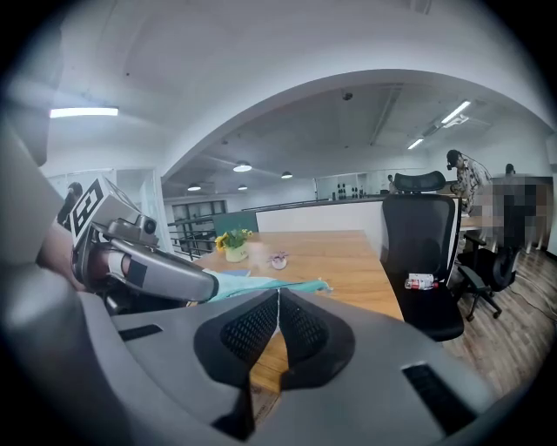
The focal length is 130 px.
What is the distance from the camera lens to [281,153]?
4612 mm

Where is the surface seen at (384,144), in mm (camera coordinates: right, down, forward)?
(4478, -3384, 4218)

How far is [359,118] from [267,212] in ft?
13.746

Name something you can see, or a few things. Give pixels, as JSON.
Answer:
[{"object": "teal fabric", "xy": [261, 283]}]

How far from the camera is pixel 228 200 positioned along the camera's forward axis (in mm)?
5895

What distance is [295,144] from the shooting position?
409.3cm

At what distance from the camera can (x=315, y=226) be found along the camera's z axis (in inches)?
41.73

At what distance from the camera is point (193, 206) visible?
4.917 m

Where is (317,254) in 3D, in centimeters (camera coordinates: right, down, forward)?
(18.8, 15.7, 63.0)

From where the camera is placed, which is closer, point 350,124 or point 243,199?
point 350,124

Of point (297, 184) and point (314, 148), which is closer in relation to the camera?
point (314, 148)

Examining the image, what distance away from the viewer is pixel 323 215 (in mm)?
1012

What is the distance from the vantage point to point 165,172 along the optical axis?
2.244 metres

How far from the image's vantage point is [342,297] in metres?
0.323

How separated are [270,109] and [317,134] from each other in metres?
3.089

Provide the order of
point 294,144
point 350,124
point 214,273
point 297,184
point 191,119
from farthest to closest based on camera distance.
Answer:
point 297,184 > point 294,144 > point 350,124 > point 191,119 > point 214,273

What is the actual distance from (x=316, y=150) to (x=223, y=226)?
186.72 inches

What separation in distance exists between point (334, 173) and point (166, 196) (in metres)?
7.122
